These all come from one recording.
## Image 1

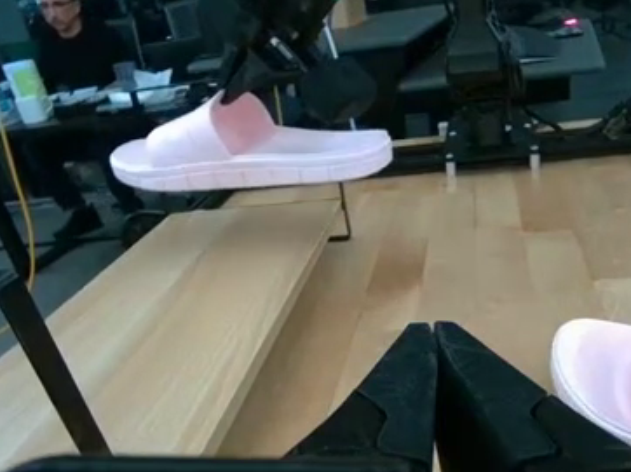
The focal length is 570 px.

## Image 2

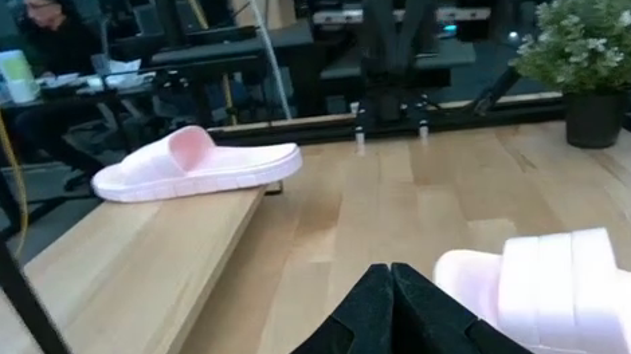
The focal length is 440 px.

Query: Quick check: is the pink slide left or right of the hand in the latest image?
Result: left
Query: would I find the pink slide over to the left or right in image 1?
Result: left
